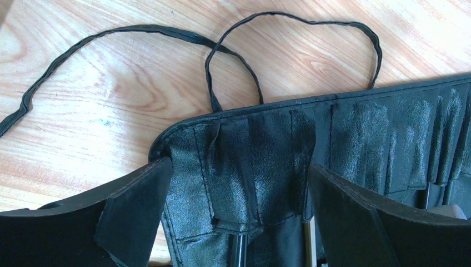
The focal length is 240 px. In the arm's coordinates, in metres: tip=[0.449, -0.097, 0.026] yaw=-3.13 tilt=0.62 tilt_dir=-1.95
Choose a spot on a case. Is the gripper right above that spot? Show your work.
Case: at (267, 144)
Spot straight below the gripper: (235, 160)
Error right in the image: about 0.022 m
Error up in the image: about 0.009 m
Image right, in the arm's axes = (cos(yaw), sin(yaw)) = (cos(-3.13), sin(-3.13)) = (-1.000, -0.012)
Image up, in the arm's axes = (-sin(yaw), cos(yaw)) = (0.012, -1.000)
Move = error right * image right + error up * image up = 0.022 * (-1.000, -0.012) + 0.009 * (0.012, -1.000) = (-0.022, -0.009) m
Goal = tip + move = (0.449, -0.097) + (-0.022, -0.009) = (0.427, -0.106) m
Length of the move = sqrt((-0.022)^2 + (-0.009)^2) = 0.024 m
Lined up (within 0.02 m)? 0.024 >= 0.02, so no
